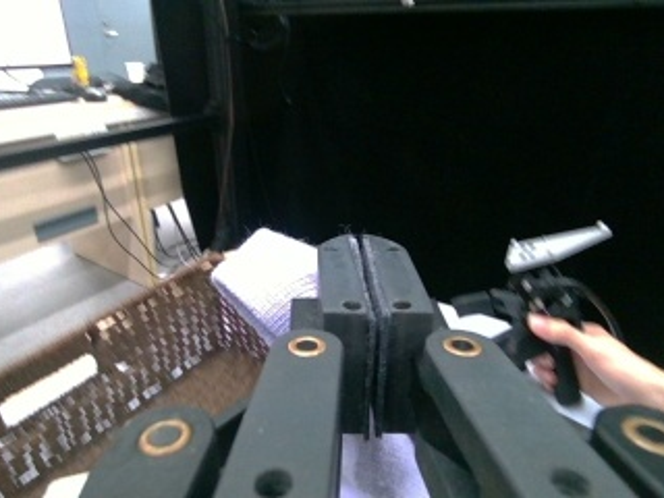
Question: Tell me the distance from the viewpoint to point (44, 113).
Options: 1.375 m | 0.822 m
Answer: 1.375 m

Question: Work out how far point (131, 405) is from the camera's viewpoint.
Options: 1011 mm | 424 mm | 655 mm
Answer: 424 mm

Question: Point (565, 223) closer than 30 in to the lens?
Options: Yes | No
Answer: No

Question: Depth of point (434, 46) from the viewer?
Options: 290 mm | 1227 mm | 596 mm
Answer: 1227 mm

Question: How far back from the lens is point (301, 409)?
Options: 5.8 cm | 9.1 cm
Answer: 5.8 cm

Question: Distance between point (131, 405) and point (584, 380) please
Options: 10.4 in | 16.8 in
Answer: 16.8 in

